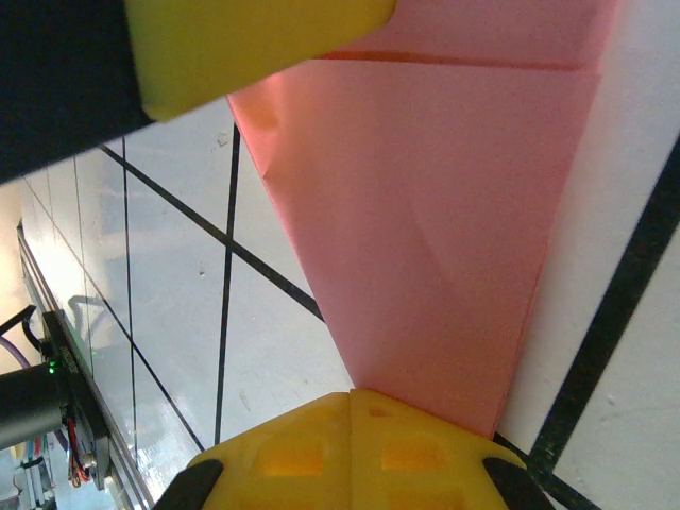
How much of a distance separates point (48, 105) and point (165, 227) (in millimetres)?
139

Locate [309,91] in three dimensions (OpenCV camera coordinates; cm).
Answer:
(-0.6, -3.5, 8.8)

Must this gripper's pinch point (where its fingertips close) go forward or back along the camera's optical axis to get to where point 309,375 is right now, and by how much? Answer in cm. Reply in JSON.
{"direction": "forward", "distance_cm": 1.7}

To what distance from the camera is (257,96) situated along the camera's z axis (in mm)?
101

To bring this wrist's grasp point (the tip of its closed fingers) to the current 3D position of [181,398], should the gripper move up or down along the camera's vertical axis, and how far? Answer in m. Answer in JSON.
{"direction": "down", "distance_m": 0.028}

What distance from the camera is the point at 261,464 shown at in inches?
2.66

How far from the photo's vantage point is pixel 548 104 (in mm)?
56

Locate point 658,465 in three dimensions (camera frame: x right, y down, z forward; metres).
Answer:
(0.042, 0.027, 0.055)

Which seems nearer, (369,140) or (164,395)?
(369,140)

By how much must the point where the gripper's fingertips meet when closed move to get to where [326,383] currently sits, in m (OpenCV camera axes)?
(-0.005, -0.003, 0.012)

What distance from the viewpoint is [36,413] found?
0.355 m

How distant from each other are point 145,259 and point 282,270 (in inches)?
4.42

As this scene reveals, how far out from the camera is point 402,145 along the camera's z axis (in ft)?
0.244

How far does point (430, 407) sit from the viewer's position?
0.081 meters

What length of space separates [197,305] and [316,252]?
78 millimetres

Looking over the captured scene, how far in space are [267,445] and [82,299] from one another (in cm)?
31.3

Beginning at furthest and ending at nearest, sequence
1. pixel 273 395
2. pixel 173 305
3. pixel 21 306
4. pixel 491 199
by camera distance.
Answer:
pixel 21 306 → pixel 173 305 → pixel 273 395 → pixel 491 199

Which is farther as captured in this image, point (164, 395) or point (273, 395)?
point (164, 395)

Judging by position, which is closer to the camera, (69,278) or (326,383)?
(326,383)

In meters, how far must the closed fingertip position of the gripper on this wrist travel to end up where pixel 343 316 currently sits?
0.022

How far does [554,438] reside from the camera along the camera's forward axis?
2.53 inches

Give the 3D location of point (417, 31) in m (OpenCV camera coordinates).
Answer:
(0.012, -0.037, 0.067)

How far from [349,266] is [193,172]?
0.259 ft

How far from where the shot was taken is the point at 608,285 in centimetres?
5.6

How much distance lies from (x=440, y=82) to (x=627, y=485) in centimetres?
6.5

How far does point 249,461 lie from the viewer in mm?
64

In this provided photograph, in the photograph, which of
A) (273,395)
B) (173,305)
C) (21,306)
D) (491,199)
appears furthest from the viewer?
(21,306)
